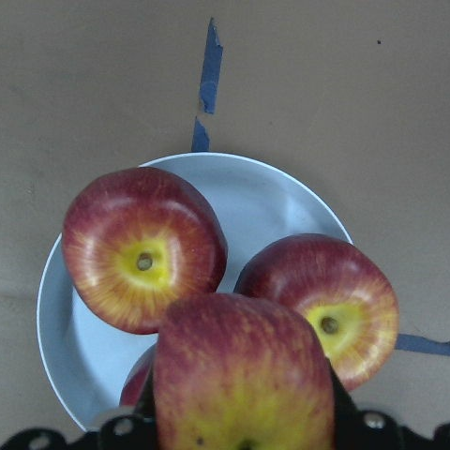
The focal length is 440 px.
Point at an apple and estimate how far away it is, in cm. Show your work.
Location: (315, 274)
Edge pixels: (268, 245), (391, 353)
Size in pixels = √((391 − 268)² + (353 − 245)²) = 164 px
Actual size ≈ 7.4 cm
Depth = focal length × actual size ÷ size in pixels = 440 × 7.4 ÷ 164 = 19.9 cm
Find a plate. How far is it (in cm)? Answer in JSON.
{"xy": [262, 205], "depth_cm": 24.8}
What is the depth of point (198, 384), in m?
0.111
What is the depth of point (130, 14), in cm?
24.4
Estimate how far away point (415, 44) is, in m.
0.250
